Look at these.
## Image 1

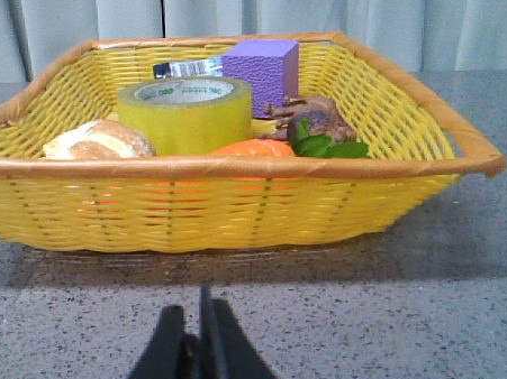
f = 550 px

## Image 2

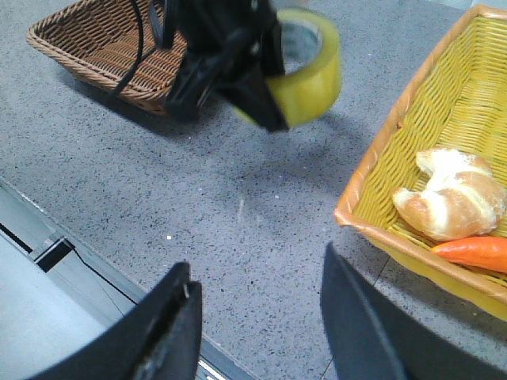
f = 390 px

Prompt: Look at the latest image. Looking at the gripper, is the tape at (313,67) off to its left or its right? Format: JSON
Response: {"estimate": "right"}

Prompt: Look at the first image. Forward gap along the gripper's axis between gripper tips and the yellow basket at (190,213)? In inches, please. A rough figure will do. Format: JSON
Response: {"estimate_in": 6}

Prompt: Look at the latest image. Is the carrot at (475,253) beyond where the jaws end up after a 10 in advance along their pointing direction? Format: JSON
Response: {"estimate": false}

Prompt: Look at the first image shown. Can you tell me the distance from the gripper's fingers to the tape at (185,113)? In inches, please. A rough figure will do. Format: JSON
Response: {"estimate_in": 12}

